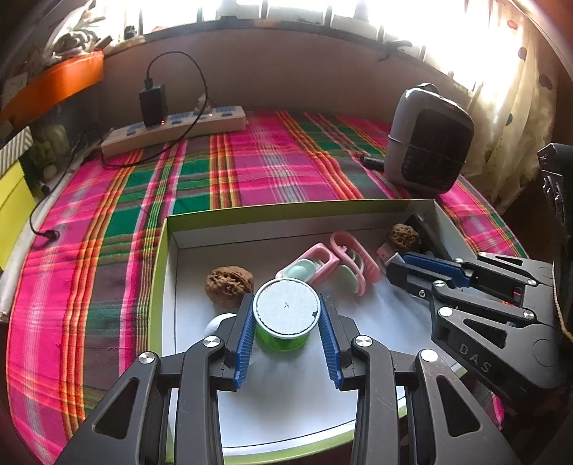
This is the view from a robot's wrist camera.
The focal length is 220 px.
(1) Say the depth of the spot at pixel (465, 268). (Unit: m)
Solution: 0.119 meters
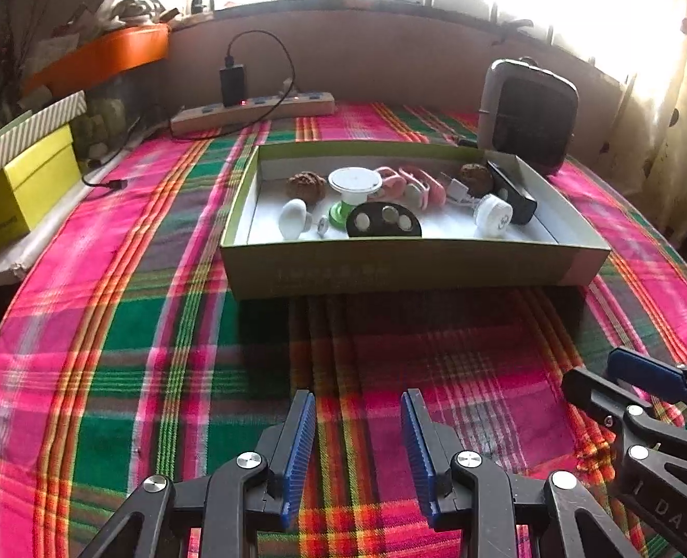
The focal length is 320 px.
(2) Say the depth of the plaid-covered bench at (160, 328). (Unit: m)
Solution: 0.154 meters
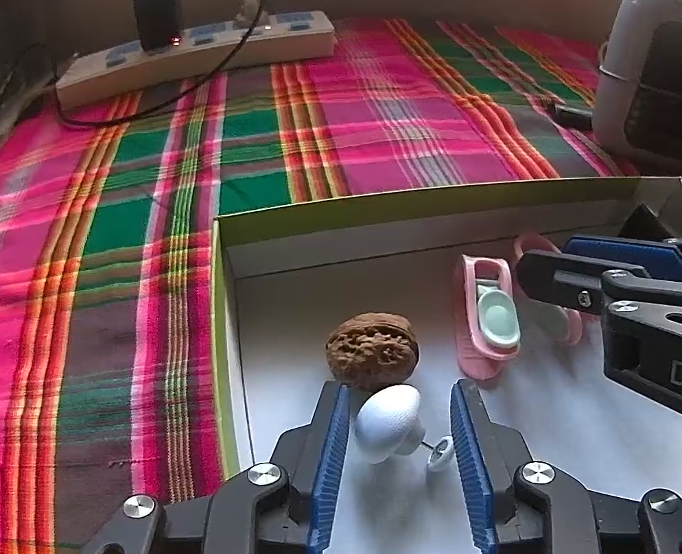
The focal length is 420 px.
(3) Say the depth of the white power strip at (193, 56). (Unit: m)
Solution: 0.305 meters
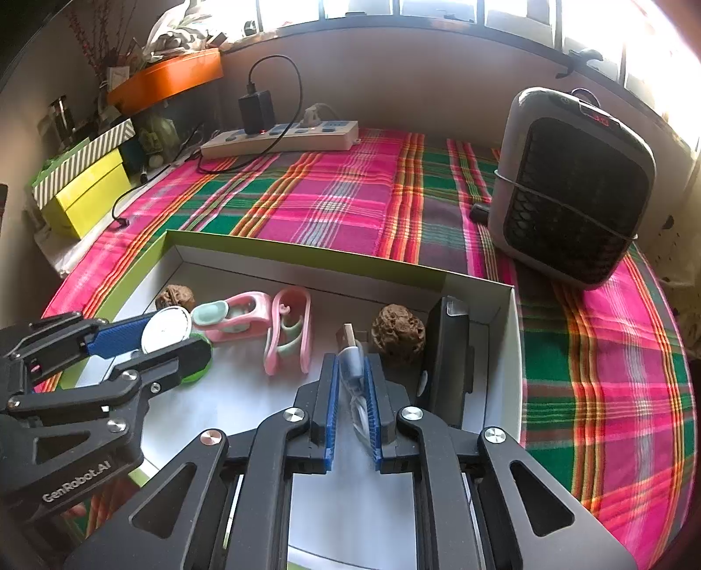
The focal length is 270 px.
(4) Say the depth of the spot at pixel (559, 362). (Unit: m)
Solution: 0.126 meters
